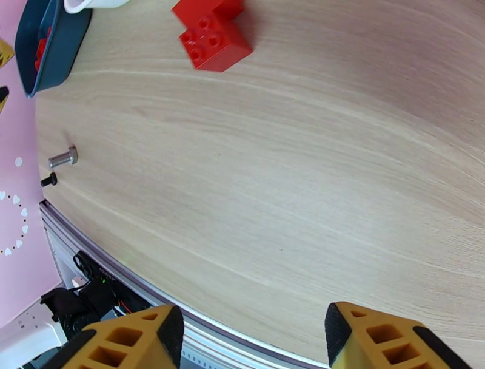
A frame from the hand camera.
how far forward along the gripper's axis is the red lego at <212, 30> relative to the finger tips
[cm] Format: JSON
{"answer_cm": 11.6}
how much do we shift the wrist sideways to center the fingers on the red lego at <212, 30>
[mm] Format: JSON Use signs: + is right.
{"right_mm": -27}
